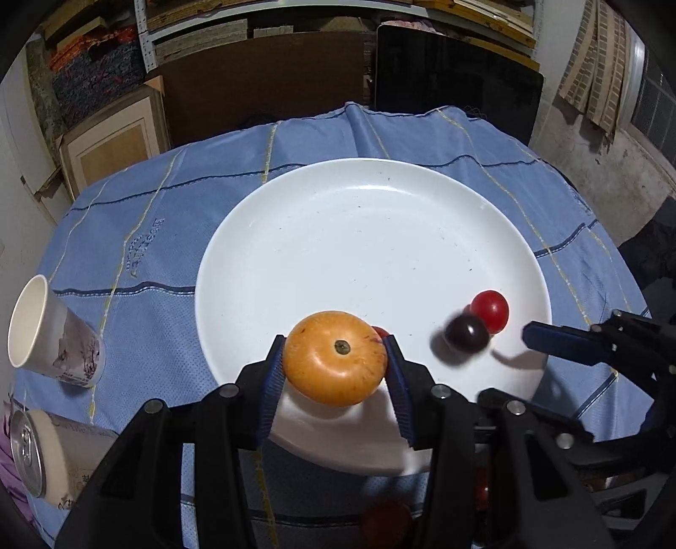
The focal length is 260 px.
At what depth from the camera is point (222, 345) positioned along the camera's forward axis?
0.136 meters

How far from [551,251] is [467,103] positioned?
2046 mm

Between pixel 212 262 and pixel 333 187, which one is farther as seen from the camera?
pixel 333 187

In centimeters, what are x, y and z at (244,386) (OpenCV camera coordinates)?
(-3.2, 3.8, 8.2)

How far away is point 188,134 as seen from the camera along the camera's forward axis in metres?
0.840

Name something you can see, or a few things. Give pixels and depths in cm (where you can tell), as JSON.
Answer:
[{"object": "paper cup", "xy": [50, 333]}, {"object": "orange fruit", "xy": [335, 358], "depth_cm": 9.6}, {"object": "white plate", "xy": [372, 202], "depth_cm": 23.5}]

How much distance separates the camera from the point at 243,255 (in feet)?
0.618

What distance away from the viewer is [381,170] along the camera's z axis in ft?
0.781

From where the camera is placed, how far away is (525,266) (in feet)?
0.560

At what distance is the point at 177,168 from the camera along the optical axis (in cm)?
29.9

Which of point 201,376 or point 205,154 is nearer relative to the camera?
point 201,376

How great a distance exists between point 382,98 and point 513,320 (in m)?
1.067

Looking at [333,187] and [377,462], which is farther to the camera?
[333,187]

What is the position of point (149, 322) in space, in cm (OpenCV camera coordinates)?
(-14.9, 3.5, 17.0)

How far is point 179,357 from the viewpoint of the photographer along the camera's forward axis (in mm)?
156

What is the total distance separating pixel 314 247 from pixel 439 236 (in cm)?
11.0

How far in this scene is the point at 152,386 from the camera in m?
0.142

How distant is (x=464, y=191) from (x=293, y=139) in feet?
0.786
